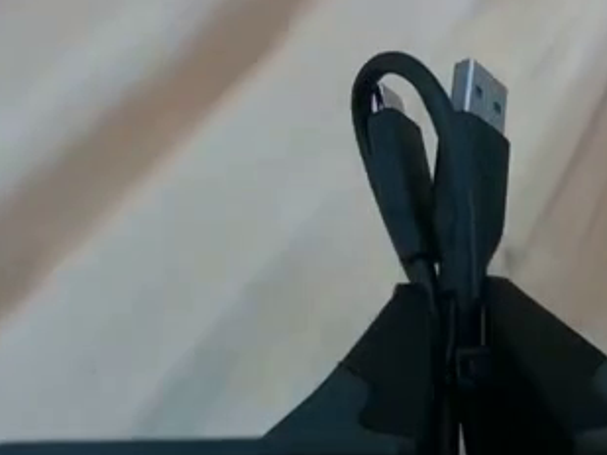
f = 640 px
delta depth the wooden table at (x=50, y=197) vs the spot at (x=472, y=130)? 0.072 m
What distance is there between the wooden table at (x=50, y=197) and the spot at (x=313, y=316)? 0.077 m
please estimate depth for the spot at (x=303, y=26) 0.207 m
